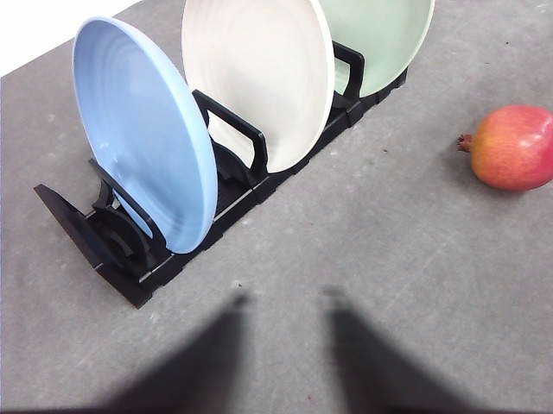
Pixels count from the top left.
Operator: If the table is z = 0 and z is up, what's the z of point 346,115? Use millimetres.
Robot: 18 mm
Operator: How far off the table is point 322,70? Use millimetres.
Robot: 126 mm
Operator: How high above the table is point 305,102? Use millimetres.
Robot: 87 mm
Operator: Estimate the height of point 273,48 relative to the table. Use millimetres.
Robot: 113 mm
